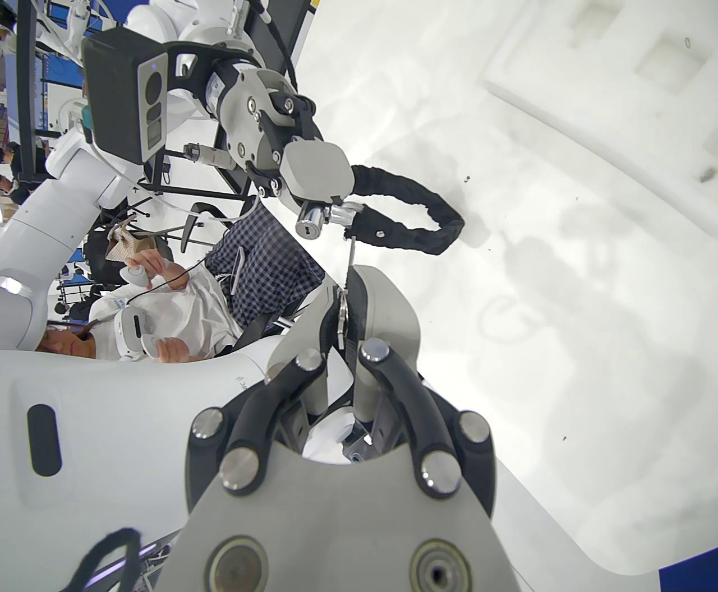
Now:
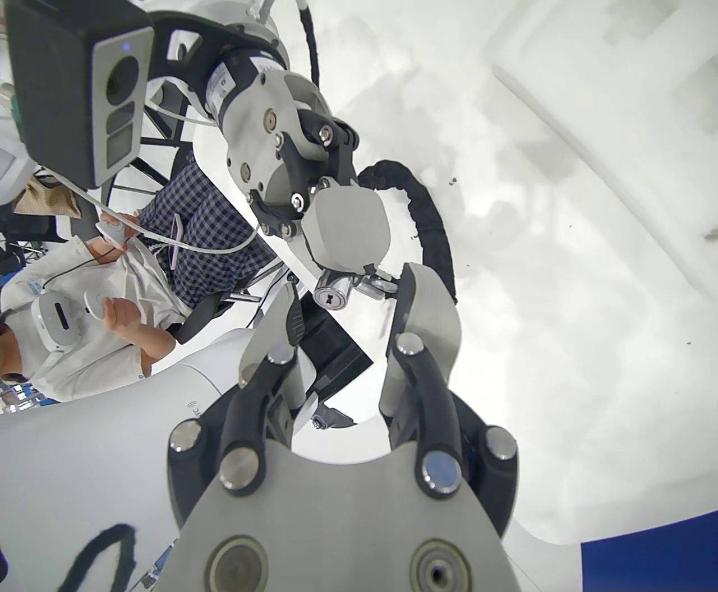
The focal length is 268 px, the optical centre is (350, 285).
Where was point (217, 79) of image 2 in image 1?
moved
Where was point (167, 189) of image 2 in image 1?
[235, 226]
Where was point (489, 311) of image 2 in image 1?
[514, 292]
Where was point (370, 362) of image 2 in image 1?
hidden
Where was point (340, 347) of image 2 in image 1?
hidden
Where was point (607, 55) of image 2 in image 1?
[573, 55]
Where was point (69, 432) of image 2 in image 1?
[137, 382]
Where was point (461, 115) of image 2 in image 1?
[467, 127]
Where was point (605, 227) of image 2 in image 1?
[609, 195]
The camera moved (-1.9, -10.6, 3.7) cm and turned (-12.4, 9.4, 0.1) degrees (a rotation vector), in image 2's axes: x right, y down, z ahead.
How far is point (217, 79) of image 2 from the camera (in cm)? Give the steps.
Match in image 1: it moved, so can't triangulate
Depth ≈ 15.1 cm
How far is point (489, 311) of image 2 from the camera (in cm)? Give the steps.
Match in image 1: (514, 292)
Lens distortion: small
Without the rotation = (514, 292) rotated by (12.4, -9.4, -0.1) degrees = (461, 235)
Parallax in y = 235 − 311 = -76 px
Pixels from centre = 235 − 285 = -50 px
Depth = (focal length × move down − pixels from centre × move ahead) / parallax = (268 × (-10.6) − (-50) × 3.7) / (-76) = (-2840.8 − (-185)) / (-76) = -2655.8 / (-76) = 34.9 cm
